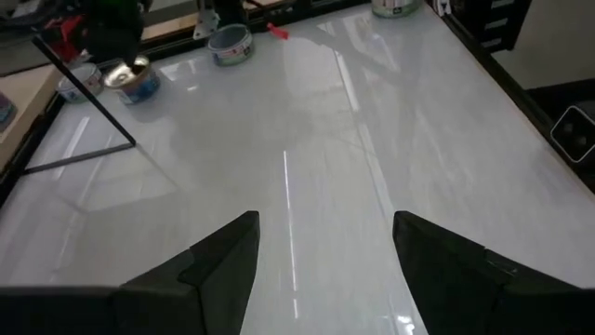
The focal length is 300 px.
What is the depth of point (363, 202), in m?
0.32
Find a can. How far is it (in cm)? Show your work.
Pixel: (135, 87)
Opposite edges: (115, 92), (151, 70)
Size in the image = √((151 − 115)² + (92 − 70)²) = 42 px
Physical size ≈ 7.3 cm
Depth = focal length × physical size / size in the image = 300 × 7.3 / 42 = 52.1 cm
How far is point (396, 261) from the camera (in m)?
0.28
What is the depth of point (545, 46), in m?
1.52
